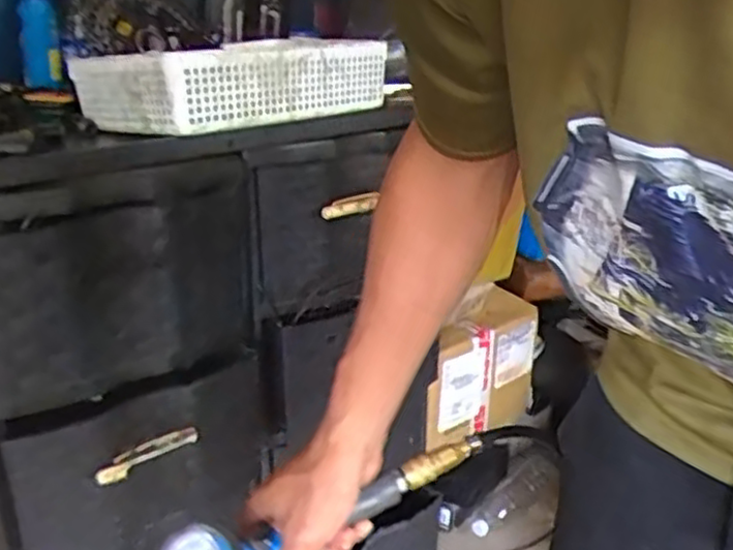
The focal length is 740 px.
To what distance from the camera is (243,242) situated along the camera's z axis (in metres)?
0.912

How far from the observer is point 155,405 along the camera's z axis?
83.7 centimetres

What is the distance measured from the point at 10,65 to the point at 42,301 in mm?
444

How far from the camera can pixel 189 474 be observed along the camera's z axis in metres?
0.889

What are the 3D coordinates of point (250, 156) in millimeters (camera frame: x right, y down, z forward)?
(-135, -139, 874)

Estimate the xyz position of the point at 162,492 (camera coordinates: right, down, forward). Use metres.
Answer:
(-0.235, 0.252, 0.868)

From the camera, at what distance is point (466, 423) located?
1.353m

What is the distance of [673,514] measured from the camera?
1.670 ft

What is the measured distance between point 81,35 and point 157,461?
20.41 inches

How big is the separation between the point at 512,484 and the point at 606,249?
126.0 centimetres

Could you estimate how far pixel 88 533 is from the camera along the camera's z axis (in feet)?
2.735

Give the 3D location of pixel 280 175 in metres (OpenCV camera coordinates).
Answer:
(-0.105, -0.123, 0.916)

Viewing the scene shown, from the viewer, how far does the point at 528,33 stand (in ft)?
0.867

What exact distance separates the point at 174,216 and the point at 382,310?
385 mm

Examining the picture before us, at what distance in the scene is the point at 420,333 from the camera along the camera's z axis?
52.8cm

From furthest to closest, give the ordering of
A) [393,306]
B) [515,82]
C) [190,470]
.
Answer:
[190,470] > [393,306] > [515,82]

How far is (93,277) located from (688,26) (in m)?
0.688

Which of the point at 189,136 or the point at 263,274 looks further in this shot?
the point at 263,274

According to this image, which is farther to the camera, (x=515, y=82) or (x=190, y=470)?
(x=190, y=470)

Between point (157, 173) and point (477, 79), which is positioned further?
point (157, 173)

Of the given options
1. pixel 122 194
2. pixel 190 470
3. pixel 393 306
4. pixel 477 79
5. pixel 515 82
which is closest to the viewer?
pixel 515 82

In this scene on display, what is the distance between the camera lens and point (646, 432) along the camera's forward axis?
1.692ft

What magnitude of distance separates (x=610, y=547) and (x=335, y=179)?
0.582 metres
